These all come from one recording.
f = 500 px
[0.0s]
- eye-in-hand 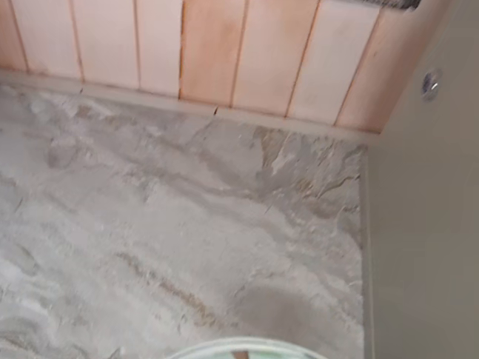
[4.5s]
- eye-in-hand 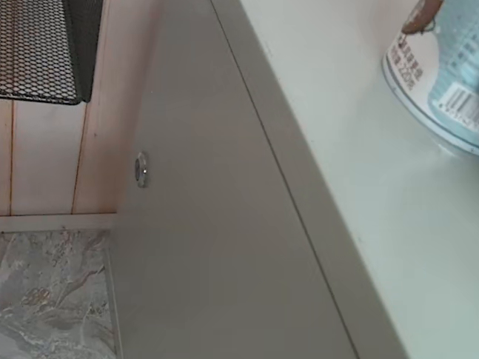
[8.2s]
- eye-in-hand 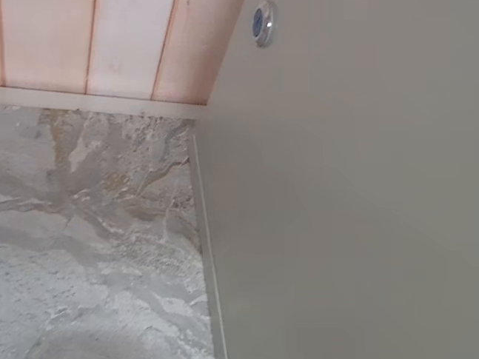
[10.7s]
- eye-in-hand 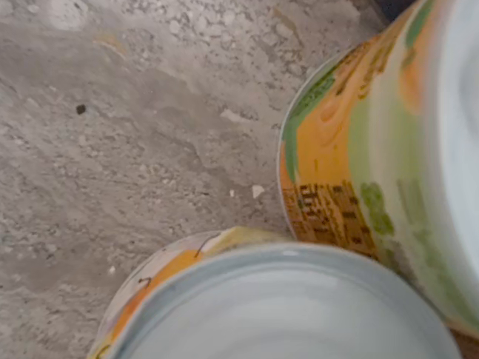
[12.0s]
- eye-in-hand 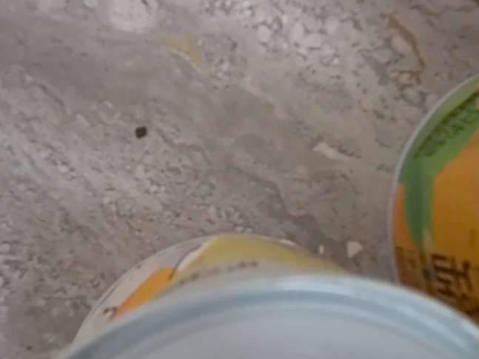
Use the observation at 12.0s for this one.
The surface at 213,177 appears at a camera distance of 11.2cm.
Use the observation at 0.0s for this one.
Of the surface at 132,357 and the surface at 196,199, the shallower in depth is the surface at 132,357.
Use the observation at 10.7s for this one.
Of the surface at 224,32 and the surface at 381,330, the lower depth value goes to the surface at 381,330.
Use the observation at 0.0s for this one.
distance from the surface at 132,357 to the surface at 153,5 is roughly 33.6cm
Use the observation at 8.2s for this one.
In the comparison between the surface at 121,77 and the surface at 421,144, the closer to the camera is the surface at 421,144.
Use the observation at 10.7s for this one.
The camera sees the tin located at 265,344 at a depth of 8.4cm.
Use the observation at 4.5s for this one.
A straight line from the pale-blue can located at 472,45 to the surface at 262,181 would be 9.4cm long.
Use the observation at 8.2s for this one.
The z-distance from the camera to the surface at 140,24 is 44.4cm.
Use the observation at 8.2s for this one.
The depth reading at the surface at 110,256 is 38.2cm.
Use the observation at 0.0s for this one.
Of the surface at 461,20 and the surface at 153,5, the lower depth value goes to the surface at 461,20.
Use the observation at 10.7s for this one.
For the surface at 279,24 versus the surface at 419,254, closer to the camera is the surface at 419,254.
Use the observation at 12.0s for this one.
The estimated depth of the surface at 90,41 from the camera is 11.0cm.
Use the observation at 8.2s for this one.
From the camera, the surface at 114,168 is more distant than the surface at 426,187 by 25.4cm.
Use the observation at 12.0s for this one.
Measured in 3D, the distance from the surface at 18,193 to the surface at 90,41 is 3.4cm.
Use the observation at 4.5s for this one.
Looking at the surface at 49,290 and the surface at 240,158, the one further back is the surface at 49,290.
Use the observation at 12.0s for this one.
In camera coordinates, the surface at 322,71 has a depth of 11.5cm.
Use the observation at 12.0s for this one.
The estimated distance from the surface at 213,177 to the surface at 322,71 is 3.4cm.
